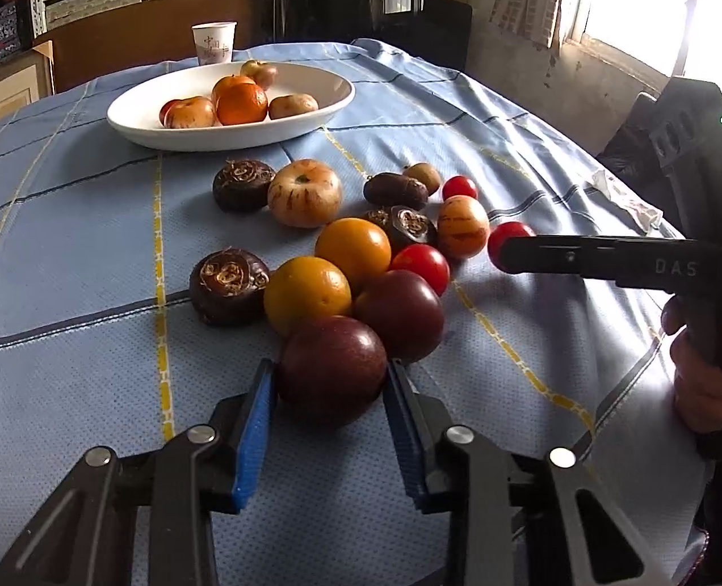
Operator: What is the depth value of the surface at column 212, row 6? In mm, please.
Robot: About 868mm.
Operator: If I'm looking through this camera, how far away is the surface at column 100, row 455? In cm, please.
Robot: Around 5.8cm.
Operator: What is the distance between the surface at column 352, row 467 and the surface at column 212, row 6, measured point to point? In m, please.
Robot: Somewhere around 1.440m.
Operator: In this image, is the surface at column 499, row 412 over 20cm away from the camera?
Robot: no
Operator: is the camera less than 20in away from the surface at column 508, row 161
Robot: yes
